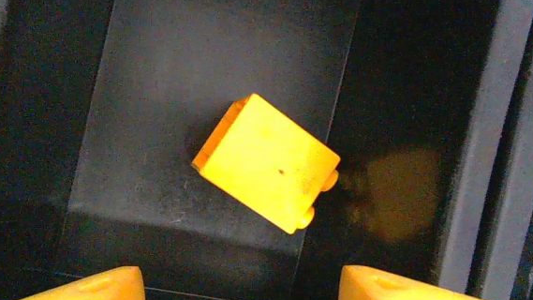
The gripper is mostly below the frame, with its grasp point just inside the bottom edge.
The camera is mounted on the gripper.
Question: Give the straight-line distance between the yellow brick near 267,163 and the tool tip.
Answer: It's 43 mm.

